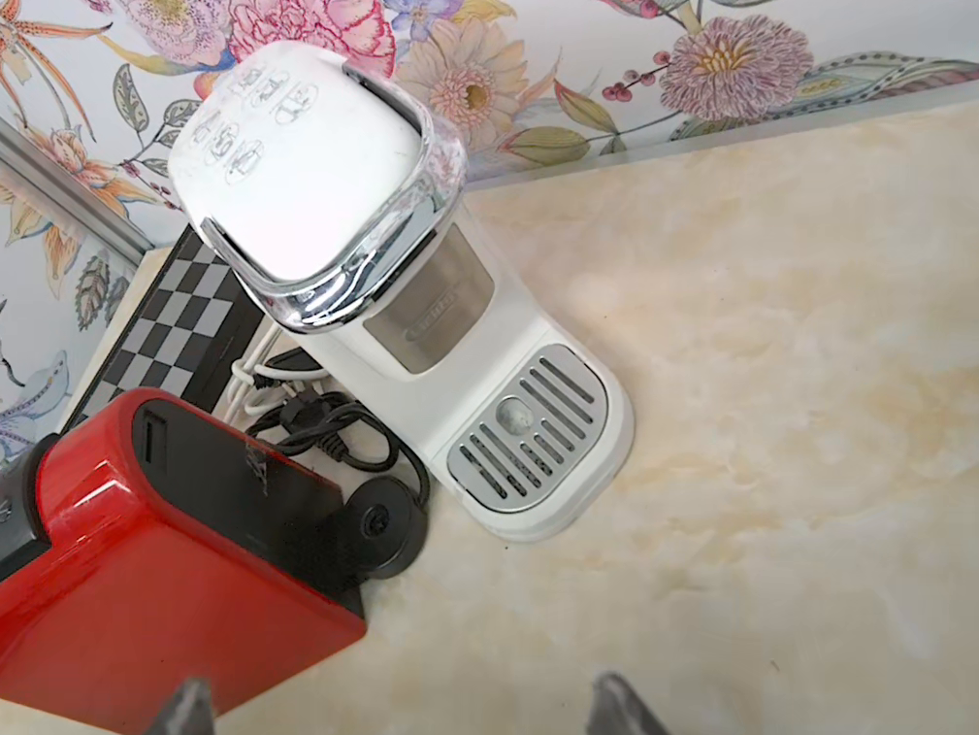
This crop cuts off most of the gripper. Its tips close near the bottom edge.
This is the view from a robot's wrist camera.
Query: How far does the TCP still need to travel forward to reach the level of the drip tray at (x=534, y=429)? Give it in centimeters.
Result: 27.1 cm
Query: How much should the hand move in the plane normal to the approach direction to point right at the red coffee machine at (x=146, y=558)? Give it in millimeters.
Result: 125 mm left, 136 mm down
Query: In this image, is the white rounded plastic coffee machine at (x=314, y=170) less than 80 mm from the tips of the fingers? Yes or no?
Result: no
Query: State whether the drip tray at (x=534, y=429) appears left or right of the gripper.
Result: right
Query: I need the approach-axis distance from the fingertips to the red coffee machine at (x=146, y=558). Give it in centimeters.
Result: 17.6 cm
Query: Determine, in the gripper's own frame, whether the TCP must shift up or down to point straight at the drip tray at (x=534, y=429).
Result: down
